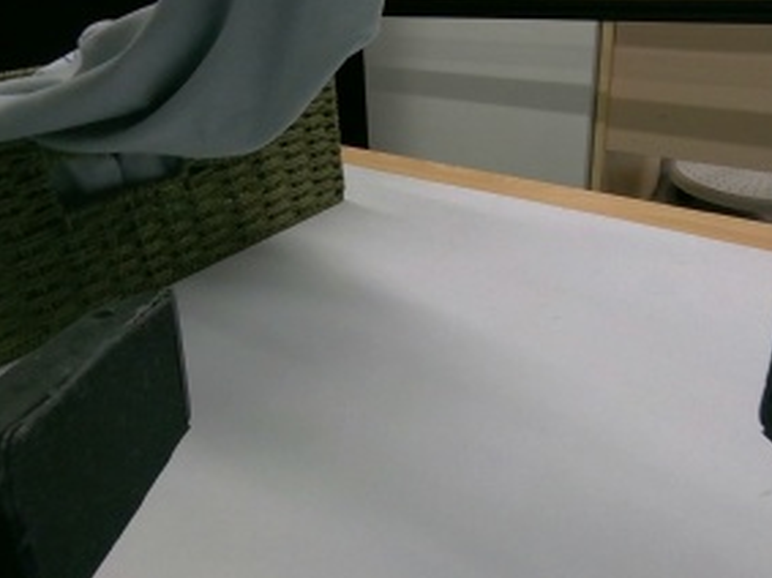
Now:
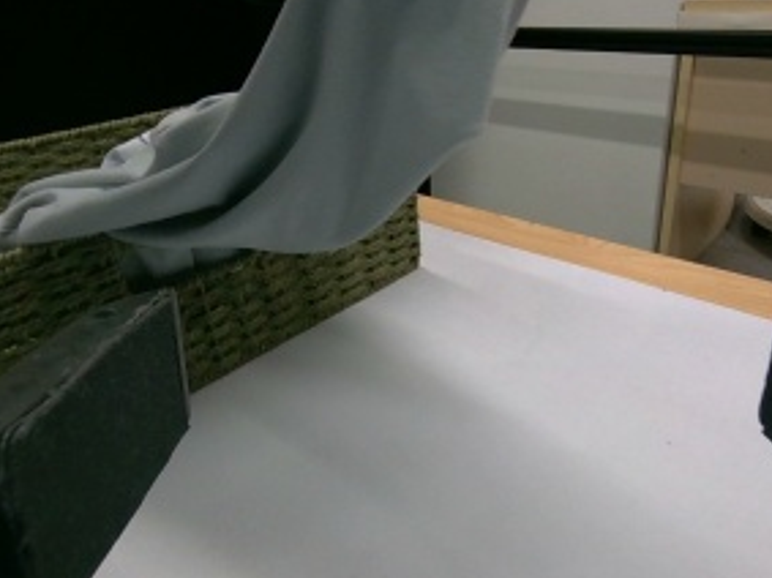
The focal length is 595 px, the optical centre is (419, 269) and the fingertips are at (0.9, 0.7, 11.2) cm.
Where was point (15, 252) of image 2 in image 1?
out of view
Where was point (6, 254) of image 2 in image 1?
out of view
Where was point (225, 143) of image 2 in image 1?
[147, 42]
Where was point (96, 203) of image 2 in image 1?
[23, 105]
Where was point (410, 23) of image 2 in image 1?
out of view
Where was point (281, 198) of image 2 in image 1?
[200, 99]
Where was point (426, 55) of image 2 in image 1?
out of view
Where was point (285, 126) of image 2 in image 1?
[202, 31]
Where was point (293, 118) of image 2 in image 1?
[209, 24]
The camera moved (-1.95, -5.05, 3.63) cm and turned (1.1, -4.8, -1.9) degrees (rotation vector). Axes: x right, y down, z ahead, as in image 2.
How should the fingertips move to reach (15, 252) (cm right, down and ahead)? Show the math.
Same point in image 1: out of view, so can't triangulate
Depth ≈ 27.4 cm
Right of the camera ≈ -18.8 cm
Down from the camera ≈ -0.8 cm
From the fingertips = (right, down, depth) − fingertips = (-18.8, -0.8, 27.4) − (0.9, 0.7, 11.2) = (-19.7, -1.5, 16.2) cm
Is that point where the fingertips would close? no
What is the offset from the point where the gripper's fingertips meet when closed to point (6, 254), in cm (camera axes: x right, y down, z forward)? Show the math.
Same point in image 1: out of view, so can't triangulate
Depth ≈ 27.1 cm
Right of the camera ≈ -19.0 cm
Down from the camera ≈ -0.7 cm
From the fingertips = (right, down, depth) − fingertips = (-19.0, -0.7, 27.1) − (0.9, 0.7, 11.2) = (-19.9, -1.4, 15.9) cm
Is that point where the fingertips would close? no
